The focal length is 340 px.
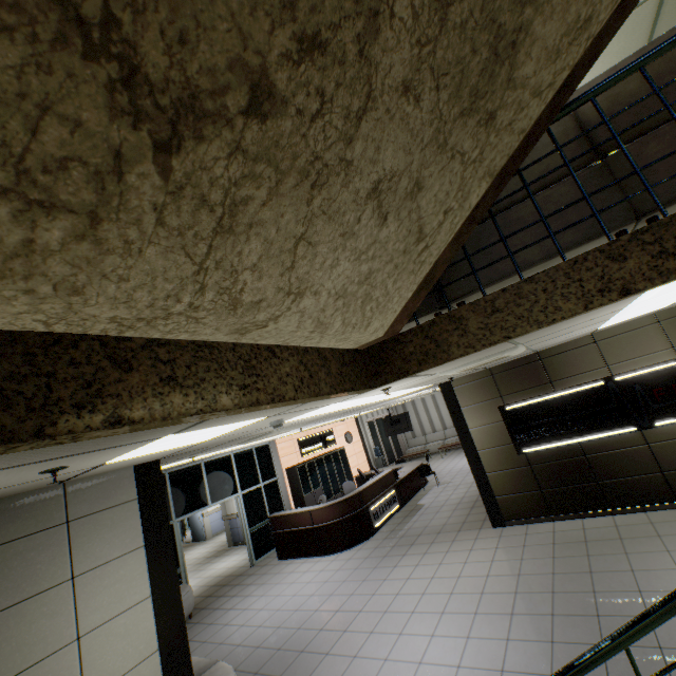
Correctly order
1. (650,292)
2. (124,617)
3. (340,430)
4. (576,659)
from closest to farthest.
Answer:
(576,659) → (650,292) → (124,617) → (340,430)

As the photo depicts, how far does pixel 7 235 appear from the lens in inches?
26.9

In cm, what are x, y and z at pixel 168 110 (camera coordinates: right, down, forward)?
(-37, -49, 73)

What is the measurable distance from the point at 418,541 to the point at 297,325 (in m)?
8.28

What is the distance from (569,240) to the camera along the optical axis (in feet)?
7.09

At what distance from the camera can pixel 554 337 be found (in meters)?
4.42

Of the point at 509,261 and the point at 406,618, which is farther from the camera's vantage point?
the point at 406,618

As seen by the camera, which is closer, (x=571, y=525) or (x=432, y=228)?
(x=432, y=228)

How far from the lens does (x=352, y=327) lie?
1.94 meters

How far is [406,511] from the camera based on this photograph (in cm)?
1050

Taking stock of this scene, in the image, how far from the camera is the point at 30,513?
10.00 ft

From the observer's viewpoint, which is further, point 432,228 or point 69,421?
point 432,228

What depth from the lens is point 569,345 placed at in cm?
688

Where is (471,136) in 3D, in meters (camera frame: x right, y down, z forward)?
(0.62, -0.93, 1.56)

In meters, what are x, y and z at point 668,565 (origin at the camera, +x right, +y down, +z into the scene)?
(4.46, 3.08, 4.57)

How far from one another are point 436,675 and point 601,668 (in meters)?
1.72

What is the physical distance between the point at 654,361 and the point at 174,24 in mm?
8290

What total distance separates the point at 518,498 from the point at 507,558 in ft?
5.10

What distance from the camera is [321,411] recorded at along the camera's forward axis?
4668mm

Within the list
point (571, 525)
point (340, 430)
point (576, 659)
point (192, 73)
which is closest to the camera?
point (192, 73)

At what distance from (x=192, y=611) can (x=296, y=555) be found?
2697 mm

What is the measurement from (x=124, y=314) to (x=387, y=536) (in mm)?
9741

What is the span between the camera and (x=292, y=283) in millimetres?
1354
